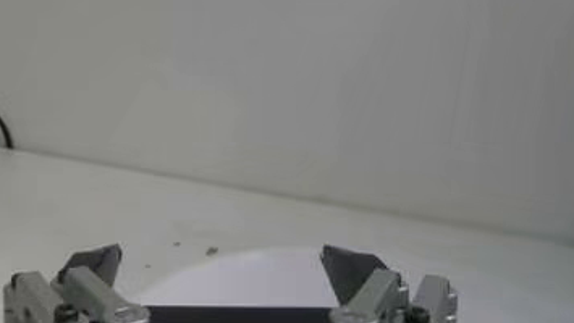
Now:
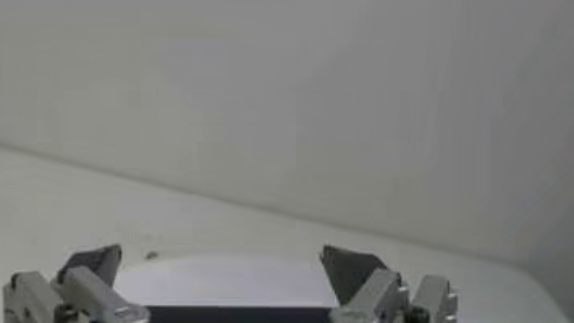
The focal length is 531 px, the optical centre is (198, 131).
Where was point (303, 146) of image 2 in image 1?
[350, 134]
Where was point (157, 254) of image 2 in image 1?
[216, 250]
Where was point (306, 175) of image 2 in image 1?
[355, 163]
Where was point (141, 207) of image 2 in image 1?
[192, 205]
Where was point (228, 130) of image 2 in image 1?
[273, 122]
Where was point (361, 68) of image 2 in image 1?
[407, 52]
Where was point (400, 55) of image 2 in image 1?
[447, 36]
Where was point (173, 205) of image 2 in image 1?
[223, 201]
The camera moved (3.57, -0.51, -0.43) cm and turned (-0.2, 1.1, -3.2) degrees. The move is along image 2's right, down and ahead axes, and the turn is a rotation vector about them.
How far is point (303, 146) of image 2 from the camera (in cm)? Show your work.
Same point in image 1: (350, 134)
Lens distortion: small
With the camera's turn undone = (350, 134) rotated by (0.2, -1.1, 3.2) degrees = (339, 140)
Shift in x = 339 - 303 = 36 px
Pixels from centre = 339 - 198 = 141 px
Depth = (focal length × move right - pixels from centre × move ahead) / shift = (531 × 3.57 - 141 × (-0.43)) / 36 = (1895.67 - (-60.63)) / 36 = 1956.3 / 36 = 54.3 cm
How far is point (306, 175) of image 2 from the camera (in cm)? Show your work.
Same point in image 1: (355, 163)
Lens distortion: small
With the camera's turn undone = (355, 163) rotated by (0.2, -1.1, 3.2) degrees = (342, 169)
Shift in x = 342 - 306 = 36 px
Pixels from centre = 342 - 198 = 144 px
Depth = (focal length × move right - pixels from centre × move ahead) / shift = (531 × 3.57 - 144 × (-0.43)) / 36 = (1895.67 - (-61.92)) / 36 = 1957.59 / 36 = 54.4 cm
